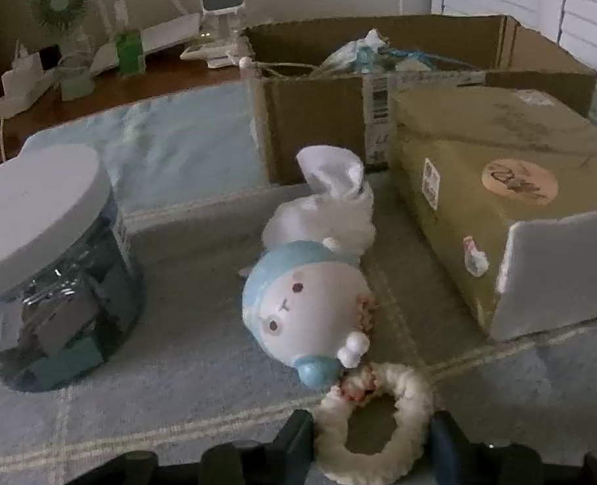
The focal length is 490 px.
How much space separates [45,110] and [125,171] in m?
0.47

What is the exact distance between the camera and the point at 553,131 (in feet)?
0.65

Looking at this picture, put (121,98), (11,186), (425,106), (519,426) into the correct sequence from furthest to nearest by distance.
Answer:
(121,98)
(425,106)
(11,186)
(519,426)

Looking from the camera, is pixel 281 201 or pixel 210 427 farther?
pixel 281 201

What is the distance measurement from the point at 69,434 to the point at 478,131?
0.21 m

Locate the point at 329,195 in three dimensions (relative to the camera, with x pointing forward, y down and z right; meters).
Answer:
(0.224, -0.022, 0.014)

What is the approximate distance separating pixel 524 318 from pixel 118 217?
0.17 meters

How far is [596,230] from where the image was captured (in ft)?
0.49

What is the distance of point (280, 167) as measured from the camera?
28.1 centimetres

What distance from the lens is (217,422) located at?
0.555 feet

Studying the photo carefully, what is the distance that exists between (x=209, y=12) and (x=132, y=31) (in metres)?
0.13

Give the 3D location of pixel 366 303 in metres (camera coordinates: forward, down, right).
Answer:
(0.165, 0.021, 0.023)

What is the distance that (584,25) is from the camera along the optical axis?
433 millimetres

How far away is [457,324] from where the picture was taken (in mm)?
191

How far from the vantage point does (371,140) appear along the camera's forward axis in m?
0.28

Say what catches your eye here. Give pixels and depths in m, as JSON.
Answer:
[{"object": "white-lidded jar", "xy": [30, 266], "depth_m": 0.158}]

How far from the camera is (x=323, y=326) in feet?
0.52

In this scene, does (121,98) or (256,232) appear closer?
(256,232)
